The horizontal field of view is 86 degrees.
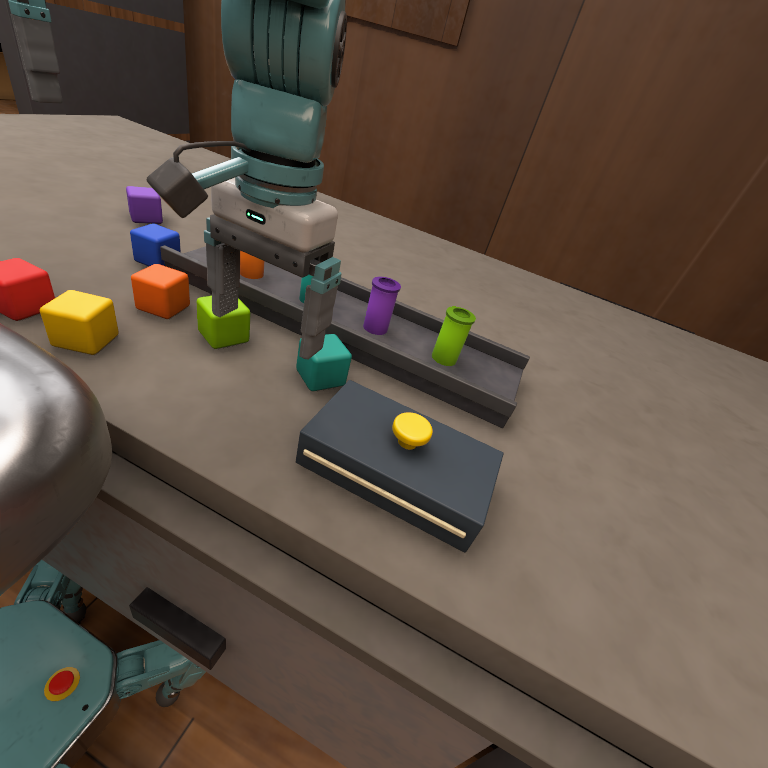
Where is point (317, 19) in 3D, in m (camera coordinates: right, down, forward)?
(-0.040, -0.218, 0.246)

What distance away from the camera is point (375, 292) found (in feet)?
1.993

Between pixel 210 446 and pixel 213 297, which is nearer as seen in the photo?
pixel 213 297

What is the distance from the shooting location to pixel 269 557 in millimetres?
412

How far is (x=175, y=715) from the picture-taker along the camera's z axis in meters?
0.883

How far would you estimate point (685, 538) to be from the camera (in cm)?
49.4

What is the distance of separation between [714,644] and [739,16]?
2135 mm

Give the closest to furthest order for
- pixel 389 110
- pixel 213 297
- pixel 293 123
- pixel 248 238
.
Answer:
pixel 293 123
pixel 248 238
pixel 213 297
pixel 389 110

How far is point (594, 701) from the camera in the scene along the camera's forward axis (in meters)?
0.335

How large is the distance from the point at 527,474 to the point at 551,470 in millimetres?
40

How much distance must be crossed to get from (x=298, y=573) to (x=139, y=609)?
0.325 meters

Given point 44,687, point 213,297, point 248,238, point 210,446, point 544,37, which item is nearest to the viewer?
point 248,238

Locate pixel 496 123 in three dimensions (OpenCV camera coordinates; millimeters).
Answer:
(526, -1219, 1926)

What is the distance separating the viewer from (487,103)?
74.89 inches

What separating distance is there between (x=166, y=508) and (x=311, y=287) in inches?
10.95

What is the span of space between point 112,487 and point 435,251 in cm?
91.0

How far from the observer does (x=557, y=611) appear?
0.384 meters

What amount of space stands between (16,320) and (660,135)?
2230mm

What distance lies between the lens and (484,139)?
1.977m

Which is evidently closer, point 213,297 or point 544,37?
point 213,297

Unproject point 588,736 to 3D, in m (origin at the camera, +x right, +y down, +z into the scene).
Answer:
(0.177, 0.304, 0.355)

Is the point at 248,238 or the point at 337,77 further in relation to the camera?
the point at 248,238

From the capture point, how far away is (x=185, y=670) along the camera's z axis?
30.72 inches
